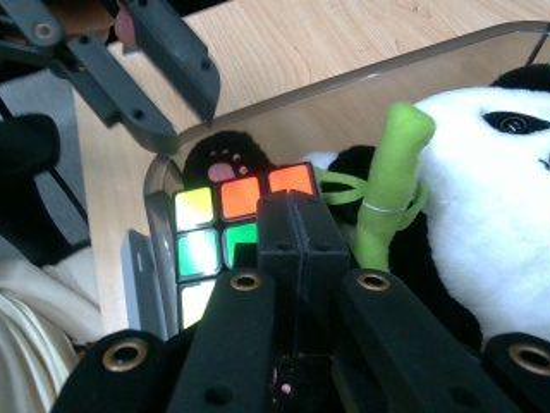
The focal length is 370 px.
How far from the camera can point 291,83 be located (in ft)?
1.281

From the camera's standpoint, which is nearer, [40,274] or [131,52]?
[40,274]

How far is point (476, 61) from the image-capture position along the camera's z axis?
0.696ft

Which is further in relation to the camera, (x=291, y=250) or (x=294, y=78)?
(x=294, y=78)

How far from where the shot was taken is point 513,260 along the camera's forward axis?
0.157m

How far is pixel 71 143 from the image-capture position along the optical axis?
133.5 centimetres

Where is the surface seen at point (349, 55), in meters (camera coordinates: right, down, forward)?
(0.079, -0.160, 0.403)

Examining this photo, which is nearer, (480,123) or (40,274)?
(480,123)

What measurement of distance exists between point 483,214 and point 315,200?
94 mm

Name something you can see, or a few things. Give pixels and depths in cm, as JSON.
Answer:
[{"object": "cube", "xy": [231, 224], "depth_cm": 12.6}]

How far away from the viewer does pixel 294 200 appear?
10.9cm

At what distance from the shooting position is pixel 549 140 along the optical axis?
0.168m

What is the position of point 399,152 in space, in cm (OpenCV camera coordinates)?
(4.9, -2.1, 15.1)

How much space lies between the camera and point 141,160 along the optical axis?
0.361 m

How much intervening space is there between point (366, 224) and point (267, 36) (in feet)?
1.122

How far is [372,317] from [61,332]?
0.362 meters

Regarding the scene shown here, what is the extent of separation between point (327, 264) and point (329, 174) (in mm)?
99

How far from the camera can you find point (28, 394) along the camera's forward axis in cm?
28.4
